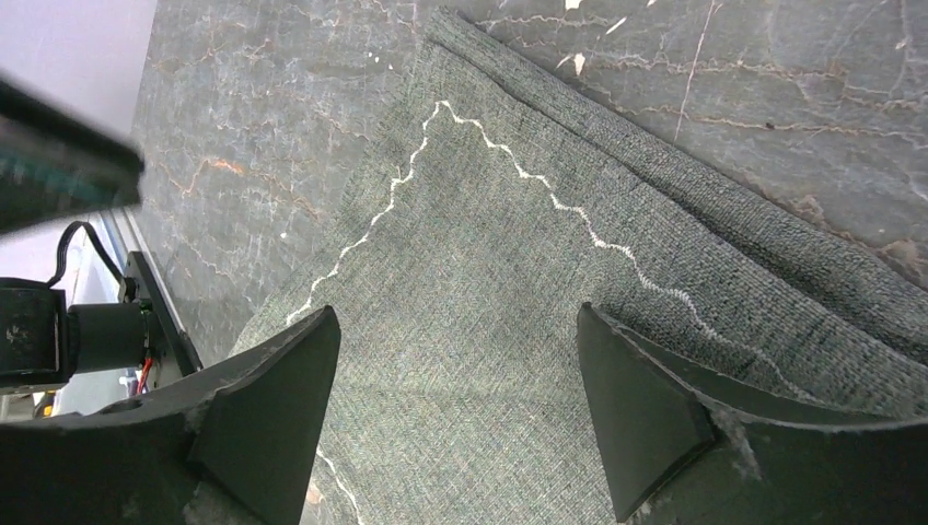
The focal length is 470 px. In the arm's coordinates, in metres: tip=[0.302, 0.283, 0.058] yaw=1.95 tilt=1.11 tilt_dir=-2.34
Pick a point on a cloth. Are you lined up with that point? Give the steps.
Cloth: pixel (526, 210)
Spot straight below the gripper: (532, 313)
Offset right in the picture ≈ -0.001 m
Offset up in the picture ≈ 0.040 m
Picture right, in the arm's axes = (cos(yaw), sin(yaw)) = (cos(1.95), sin(1.95)) = (-0.370, 0.929)
Picture up, in the arm's axes = (-sin(yaw), cos(yaw)) = (-0.929, -0.370)
Move = offset right × picture right + offset up × picture up = -0.001 × (-0.370, 0.929) + 0.040 × (-0.929, -0.370) = (-0.037, -0.016) m
Goal = tip + move = (0.302, 0.283) + (-0.037, -0.016) = (0.265, 0.267) m
Distance to move = √((-0.037)² + (-0.016)²) = 0.040 m
Lined up (within 0.02 m)? 0.040 ≥ 0.02, so no
